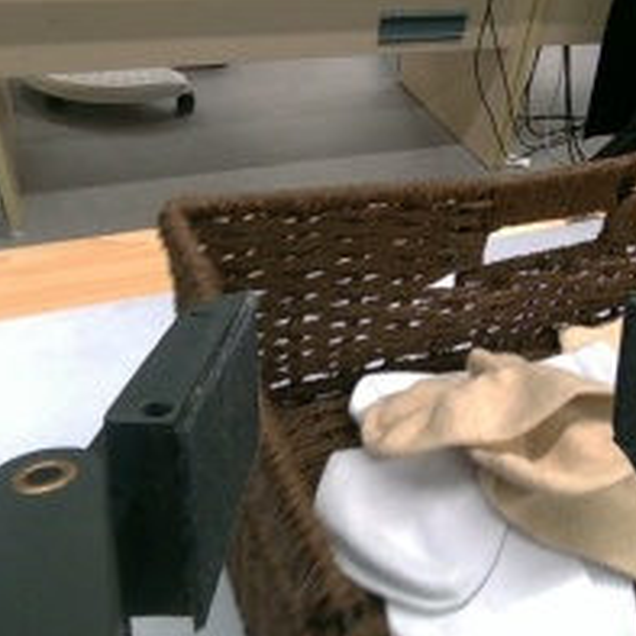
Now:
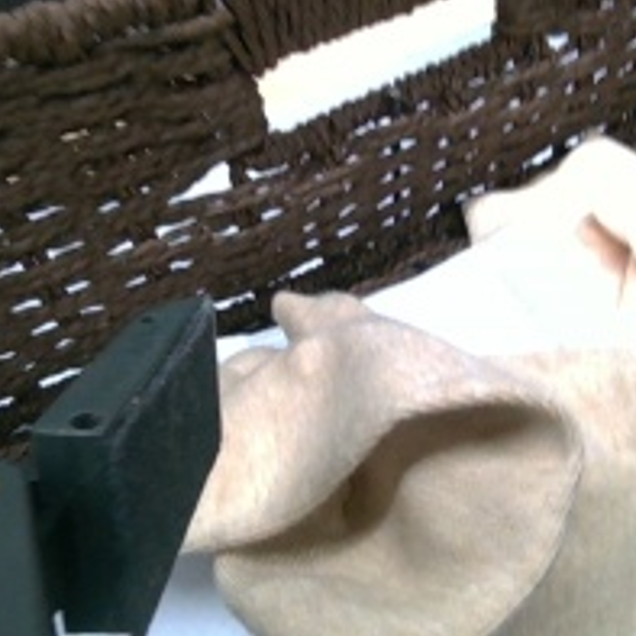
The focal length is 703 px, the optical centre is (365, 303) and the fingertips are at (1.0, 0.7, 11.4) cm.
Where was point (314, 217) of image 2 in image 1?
[484, 315]
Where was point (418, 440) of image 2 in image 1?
[575, 412]
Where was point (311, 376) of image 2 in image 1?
[509, 384]
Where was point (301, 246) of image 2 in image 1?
[468, 331]
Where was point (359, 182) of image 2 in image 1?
[514, 301]
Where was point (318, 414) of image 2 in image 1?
[517, 399]
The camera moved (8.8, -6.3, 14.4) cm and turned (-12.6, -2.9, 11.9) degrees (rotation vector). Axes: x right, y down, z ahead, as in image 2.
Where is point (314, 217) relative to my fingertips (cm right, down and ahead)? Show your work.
Same point in image 1: (484, 315)
Lens distortion: small
Without the rotation = (484, 315) rotated by (12.6, 2.9, -11.9) degrees = (508, 129)
Shift in x = 508 - 314 = 194 px
Pixels from centre = 508 - 365 = 143 px
Depth = (focal length * move right - pixels from centre * move ahead) / shift = (703 * 8.8 - 143 * 14.4) / 194 = (6186.4 - 2059.2) / 194 = 4127.2 / 194 = 21.3 cm
Right of the camera = (x - centre x) * depth / focal length = (314 - 365) * 21.3 / 703 = -1.5 cm
Down from the camera = (y - centre y) * depth / focal length = (217 - 303) * 21.3 / 703 = -2.6 cm
From the fingertips = (right, down, depth) - fingertips = (-1.5, -2.6, 21.3) - (1.0, 0.7, 11.4) = (-2.5, -3.3, 9.9) cm
Is that point where the fingertips would close? no
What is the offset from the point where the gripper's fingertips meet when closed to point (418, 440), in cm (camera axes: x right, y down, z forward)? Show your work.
Same point in image 1: (575, 412)
Lens distortion: small
Without the rotation = (575, 412) rotated by (12.6, 2.9, -11.9) degrees = (616, 208)
Shift in y = 208 - 440 = -232 px
Pixels from centre = 208 - 303 = -95 px
Depth = (focal length * move down - pixels from centre * move ahead) / shift = (703 * (-6.3) - (-95) * 14.4) / (-232) = (-4428.9 - (-1368)) / (-232) = -3060.9 / (-232) = 13.2 cm
Right of the camera = (x - centre x) * depth / focal length = (418 - 365) * 13.2 / 703 = 1.0 cm
Down from the camera = (y - centre y) * depth / focal length = (440 - 303) * 13.2 / 703 = 2.6 cm
From the fingertips = (right, down, depth) - fingertips = (1.0, 2.6, 13.2) - (1.0, 0.7, 11.4) = (0.0, 1.9, 1.8) cm
Is that point where the fingertips would close? no
